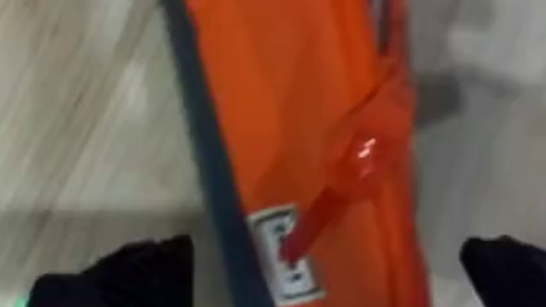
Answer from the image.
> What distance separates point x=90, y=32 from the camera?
around 25.6 cm
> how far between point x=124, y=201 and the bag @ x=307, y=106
around 9.7 cm
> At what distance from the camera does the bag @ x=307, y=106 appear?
around 19.1 cm
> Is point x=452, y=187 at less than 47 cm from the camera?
yes
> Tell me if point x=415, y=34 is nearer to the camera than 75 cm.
yes
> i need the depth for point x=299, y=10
around 19.0 cm
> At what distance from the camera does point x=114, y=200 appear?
around 24.3 cm
